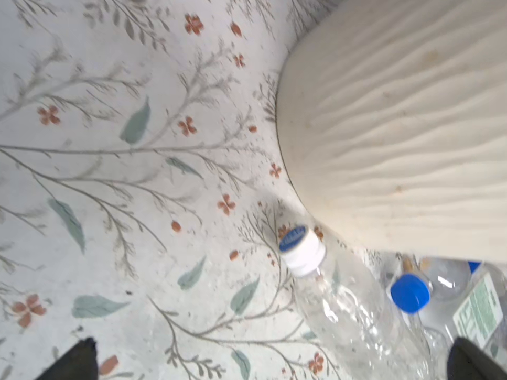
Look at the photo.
how far do I still have to push forward to be even with the blue-capped bottle located at x=349, y=312
In centimeters, please. Number only.
16.3
Which way is the blue-capped bottle located at x=349, y=312 from the fingertips, left or right, and how far? In centimeters, please.
right by 7.2
